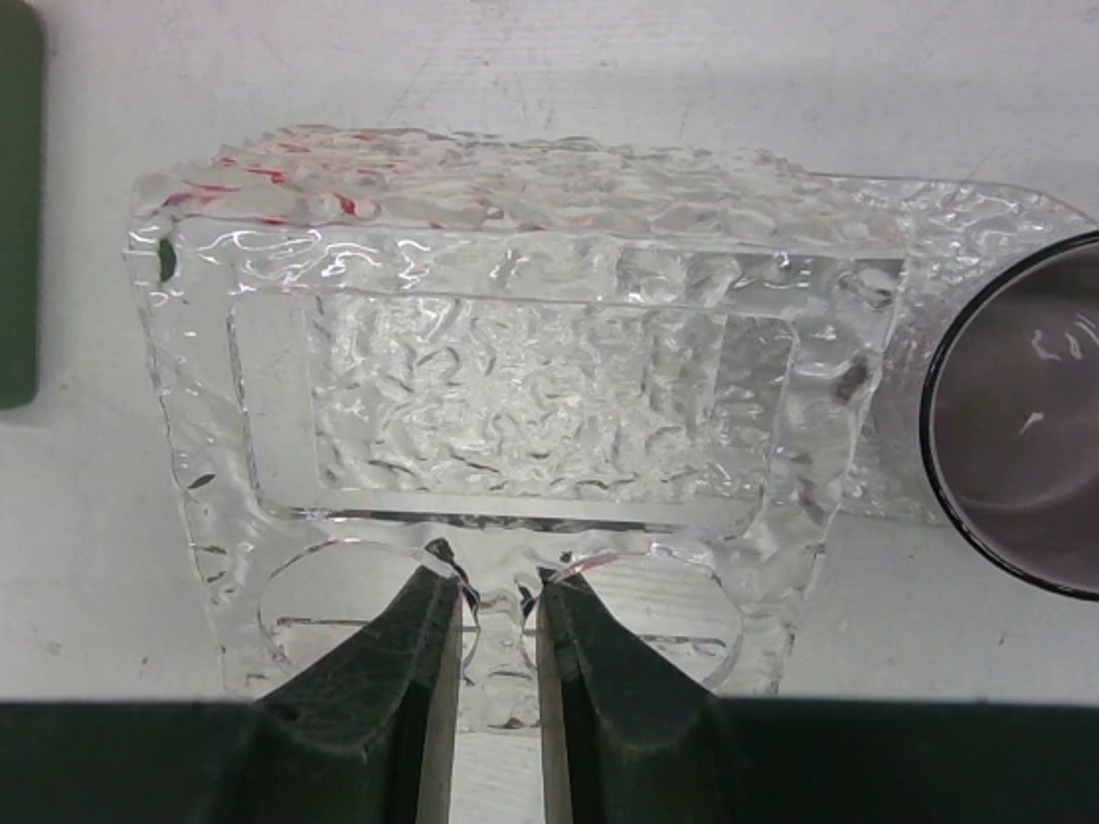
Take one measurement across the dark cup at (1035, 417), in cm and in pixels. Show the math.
Actual span ~ 7.9 cm
Opposite edges: (1035, 253), (1035, 583)
Apparent span = 583 - 253 = 330 px
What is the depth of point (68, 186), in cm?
34.2
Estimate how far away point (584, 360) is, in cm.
10.6
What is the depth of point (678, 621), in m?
0.13
